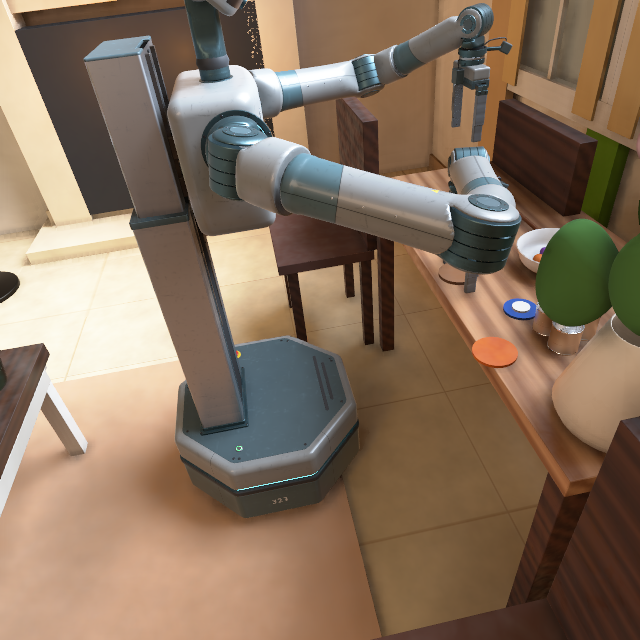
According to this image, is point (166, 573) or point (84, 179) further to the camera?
point (84, 179)

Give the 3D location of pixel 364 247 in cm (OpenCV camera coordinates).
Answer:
(16.5, -26.9, 184.3)

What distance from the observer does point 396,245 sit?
8.985ft

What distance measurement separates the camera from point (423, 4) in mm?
2962

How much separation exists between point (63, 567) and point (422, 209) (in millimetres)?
1442

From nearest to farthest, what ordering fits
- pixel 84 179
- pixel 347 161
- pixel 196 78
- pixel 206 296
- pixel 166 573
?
1. pixel 196 78
2. pixel 206 296
3. pixel 166 573
4. pixel 347 161
5. pixel 84 179

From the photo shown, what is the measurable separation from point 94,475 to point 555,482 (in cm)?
147.9

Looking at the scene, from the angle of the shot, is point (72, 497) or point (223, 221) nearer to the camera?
point (223, 221)

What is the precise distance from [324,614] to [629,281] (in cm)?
111.5

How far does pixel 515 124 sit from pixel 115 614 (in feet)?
5.907

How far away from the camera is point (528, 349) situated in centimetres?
96.0

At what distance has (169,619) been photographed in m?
1.298

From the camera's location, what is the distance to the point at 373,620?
4.101 feet

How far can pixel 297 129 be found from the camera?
307.1cm

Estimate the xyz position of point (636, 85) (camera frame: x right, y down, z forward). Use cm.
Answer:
(97.1, -72.0, 152.2)

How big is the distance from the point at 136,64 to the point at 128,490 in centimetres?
129.1

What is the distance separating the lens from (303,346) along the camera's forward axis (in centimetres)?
171.1

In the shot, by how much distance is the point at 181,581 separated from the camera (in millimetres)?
1373

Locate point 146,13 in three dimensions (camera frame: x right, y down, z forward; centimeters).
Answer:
(-90.9, -160.5, 259.7)

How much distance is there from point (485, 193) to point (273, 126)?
2538 mm

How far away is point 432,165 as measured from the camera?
350.9cm

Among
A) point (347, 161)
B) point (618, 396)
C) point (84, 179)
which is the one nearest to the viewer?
point (618, 396)

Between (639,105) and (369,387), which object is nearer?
(639,105)
